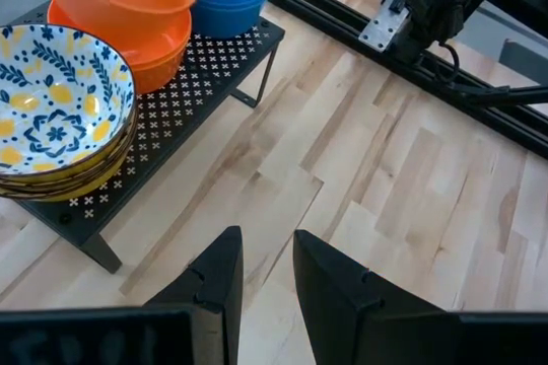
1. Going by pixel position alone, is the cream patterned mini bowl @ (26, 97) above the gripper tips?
yes
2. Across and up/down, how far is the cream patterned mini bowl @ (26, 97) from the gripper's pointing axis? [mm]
left by 169 millimeters, up by 34 millimeters
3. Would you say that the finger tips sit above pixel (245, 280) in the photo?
yes
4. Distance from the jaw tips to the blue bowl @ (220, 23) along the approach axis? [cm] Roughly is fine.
~27 centimeters
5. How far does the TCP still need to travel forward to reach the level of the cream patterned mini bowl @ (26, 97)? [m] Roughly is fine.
~0.15 meters
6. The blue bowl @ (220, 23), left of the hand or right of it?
left
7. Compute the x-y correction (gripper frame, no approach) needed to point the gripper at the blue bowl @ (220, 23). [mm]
left by 33 millimeters, up by 97 millimeters
